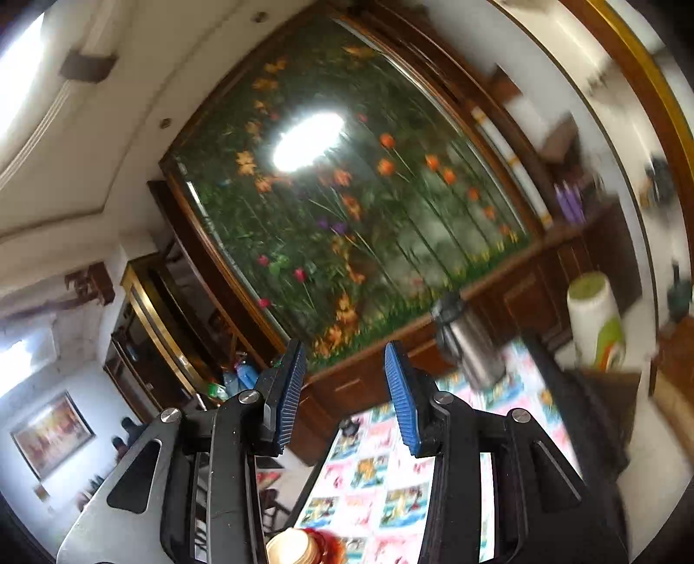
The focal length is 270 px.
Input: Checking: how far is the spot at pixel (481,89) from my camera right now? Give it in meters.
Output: 1.06 m or so.
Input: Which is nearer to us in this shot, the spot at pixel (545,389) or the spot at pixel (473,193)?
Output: Going with the spot at pixel (545,389).
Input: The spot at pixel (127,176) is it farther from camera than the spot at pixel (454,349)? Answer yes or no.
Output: yes
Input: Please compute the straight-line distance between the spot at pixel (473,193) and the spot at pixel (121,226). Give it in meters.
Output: Roughly 2.96 m in a straight line.
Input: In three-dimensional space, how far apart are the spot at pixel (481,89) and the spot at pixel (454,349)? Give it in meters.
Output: About 1.43 m, straight-line.
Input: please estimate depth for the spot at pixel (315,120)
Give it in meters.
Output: Close to 1.38 m.
